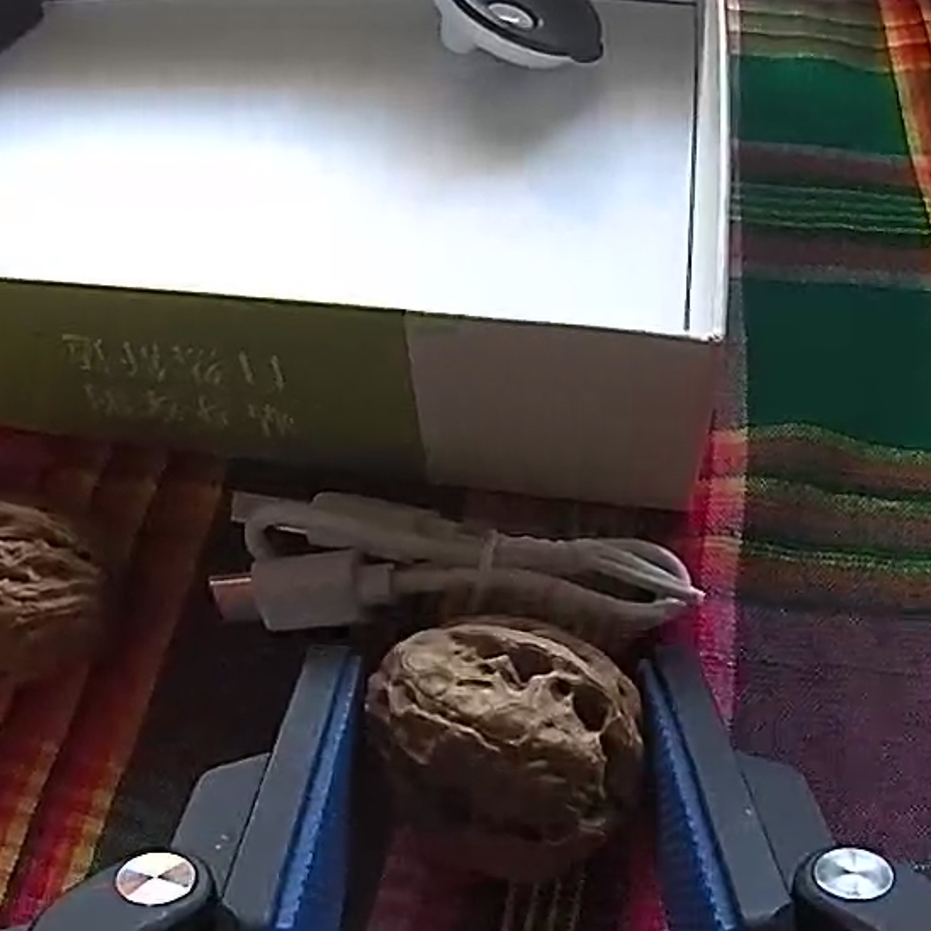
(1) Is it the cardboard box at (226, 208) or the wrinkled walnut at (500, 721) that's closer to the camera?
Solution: the wrinkled walnut
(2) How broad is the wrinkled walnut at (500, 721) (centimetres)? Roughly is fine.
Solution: 3 cm
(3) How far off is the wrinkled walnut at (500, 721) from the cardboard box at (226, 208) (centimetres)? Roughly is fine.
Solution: 13 cm
